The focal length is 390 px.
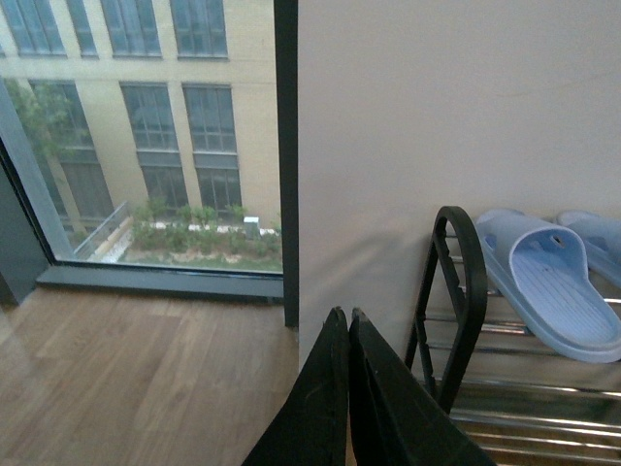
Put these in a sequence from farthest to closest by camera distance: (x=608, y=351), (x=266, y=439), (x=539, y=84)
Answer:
(x=539, y=84), (x=608, y=351), (x=266, y=439)

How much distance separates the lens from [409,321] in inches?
26.12

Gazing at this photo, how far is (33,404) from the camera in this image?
875mm

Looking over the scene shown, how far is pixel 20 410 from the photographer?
34.00 inches

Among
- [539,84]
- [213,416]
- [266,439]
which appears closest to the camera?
[266,439]

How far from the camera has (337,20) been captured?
0.426 m

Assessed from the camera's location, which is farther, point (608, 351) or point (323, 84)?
point (323, 84)

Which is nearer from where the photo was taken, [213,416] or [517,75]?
[517,75]

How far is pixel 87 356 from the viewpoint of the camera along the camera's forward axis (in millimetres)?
990

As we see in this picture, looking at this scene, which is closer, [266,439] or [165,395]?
[266,439]

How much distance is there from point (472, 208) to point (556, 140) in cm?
13.0

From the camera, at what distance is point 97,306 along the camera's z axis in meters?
1.160

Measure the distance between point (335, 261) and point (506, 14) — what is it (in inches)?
14.93

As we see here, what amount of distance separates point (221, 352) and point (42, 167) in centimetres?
75.5

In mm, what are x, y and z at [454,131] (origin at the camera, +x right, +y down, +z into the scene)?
(183, -135, 487)

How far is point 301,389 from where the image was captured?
2.73 inches

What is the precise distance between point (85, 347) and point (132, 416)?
0.287m

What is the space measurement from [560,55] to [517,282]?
26.4 cm

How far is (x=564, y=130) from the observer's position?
478 millimetres

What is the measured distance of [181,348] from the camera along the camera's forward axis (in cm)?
101.5

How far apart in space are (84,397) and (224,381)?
0.320 meters

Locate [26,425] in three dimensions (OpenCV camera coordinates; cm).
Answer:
(-61.4, 40.5, 83.2)

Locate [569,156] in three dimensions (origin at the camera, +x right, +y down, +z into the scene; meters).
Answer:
(0.335, -0.106, 0.495)
